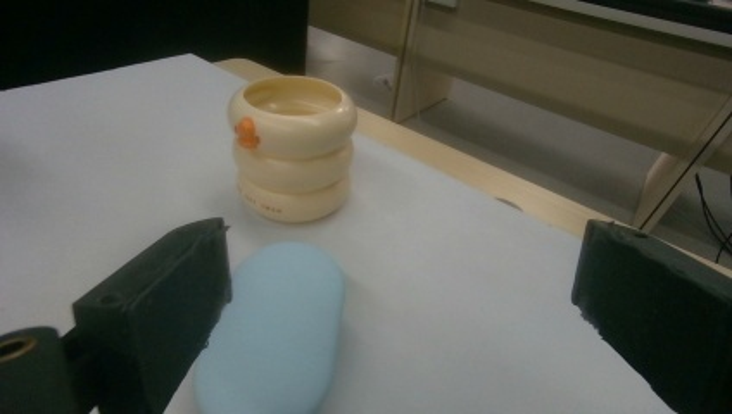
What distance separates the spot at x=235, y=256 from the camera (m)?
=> 0.294
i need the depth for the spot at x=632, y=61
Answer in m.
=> 1.293
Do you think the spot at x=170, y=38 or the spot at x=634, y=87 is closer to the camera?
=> spot at x=170, y=38
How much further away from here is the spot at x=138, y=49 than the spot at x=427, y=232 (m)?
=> 0.445
